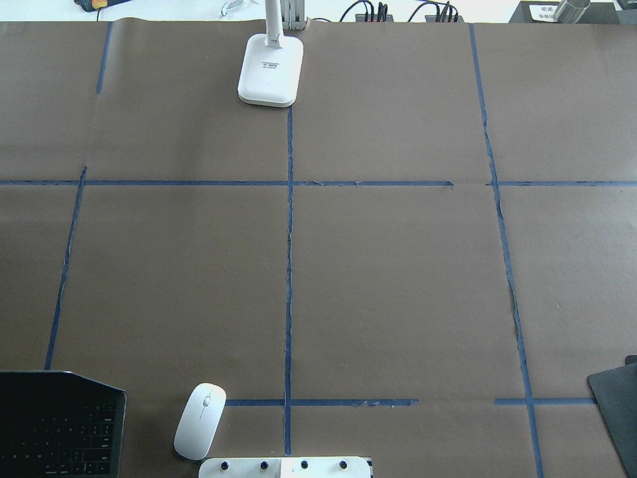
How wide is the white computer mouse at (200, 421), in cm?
5.8
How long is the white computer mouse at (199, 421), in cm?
11.6
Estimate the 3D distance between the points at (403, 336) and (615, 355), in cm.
36.2
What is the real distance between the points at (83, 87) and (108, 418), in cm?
66.5
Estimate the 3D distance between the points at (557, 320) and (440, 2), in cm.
79.5
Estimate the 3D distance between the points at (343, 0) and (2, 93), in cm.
82.6
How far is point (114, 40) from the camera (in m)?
1.013
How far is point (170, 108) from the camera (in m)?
0.950
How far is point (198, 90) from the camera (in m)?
0.972
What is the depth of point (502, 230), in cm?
86.2
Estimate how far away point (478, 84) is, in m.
0.981
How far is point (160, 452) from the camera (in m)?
0.727
